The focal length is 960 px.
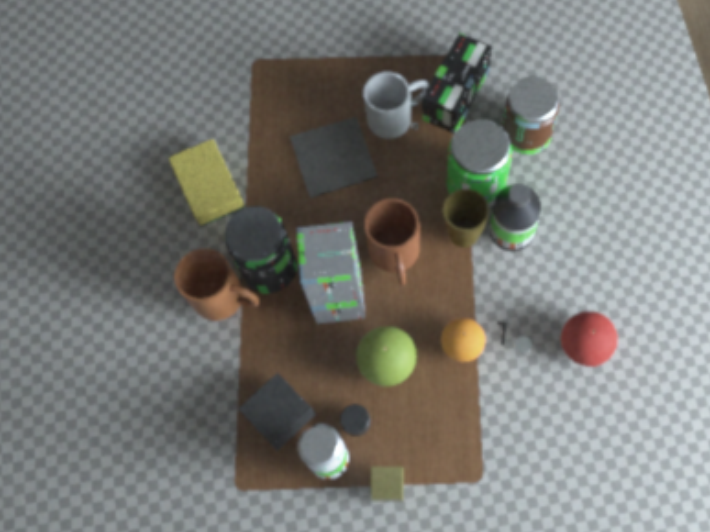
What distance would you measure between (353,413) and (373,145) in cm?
42.1

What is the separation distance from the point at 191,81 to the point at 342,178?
0.981 feet

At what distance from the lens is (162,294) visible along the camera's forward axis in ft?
4.680

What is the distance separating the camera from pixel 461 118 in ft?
4.799

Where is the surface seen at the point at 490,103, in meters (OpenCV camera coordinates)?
(0.215, -0.257, 1.492)

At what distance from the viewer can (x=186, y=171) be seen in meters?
1.451

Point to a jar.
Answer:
(479, 158)

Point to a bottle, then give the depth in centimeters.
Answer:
(514, 217), 130.7 centimeters

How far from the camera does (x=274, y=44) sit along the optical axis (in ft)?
5.091

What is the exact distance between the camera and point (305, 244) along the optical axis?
122.2cm

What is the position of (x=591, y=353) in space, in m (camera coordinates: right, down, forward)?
(0.323, 0.119, 1.288)

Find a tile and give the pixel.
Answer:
(332, 156)

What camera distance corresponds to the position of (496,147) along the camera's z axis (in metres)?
1.316

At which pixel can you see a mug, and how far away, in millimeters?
[393,230], 1429 millimeters

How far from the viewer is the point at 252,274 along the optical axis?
1328 millimetres

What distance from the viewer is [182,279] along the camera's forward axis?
4.456ft

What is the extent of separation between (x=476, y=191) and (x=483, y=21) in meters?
0.357

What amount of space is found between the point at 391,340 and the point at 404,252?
0.415 ft
